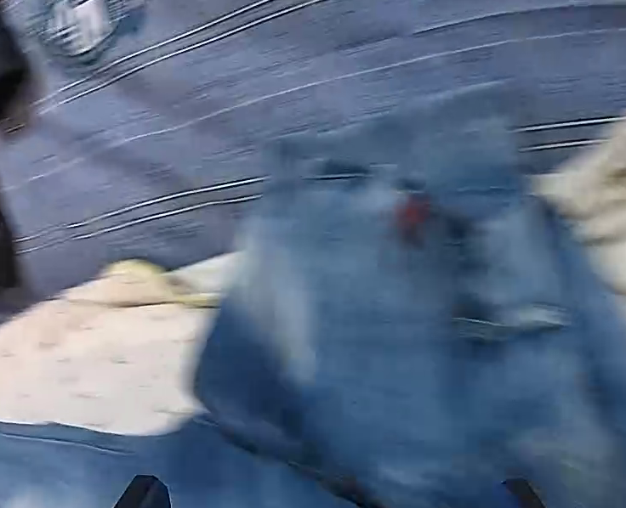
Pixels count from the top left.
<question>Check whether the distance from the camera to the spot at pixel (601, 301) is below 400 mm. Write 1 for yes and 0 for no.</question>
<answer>1</answer>
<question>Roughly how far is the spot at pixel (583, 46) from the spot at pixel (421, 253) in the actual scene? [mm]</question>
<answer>I'd say 184 mm.</answer>
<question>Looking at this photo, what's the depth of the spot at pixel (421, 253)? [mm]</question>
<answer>I'd say 279 mm.</answer>
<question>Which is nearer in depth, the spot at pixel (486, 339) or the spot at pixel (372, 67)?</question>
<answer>The spot at pixel (486, 339) is the nearer one.</answer>
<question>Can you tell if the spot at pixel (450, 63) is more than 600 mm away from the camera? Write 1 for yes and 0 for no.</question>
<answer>0</answer>
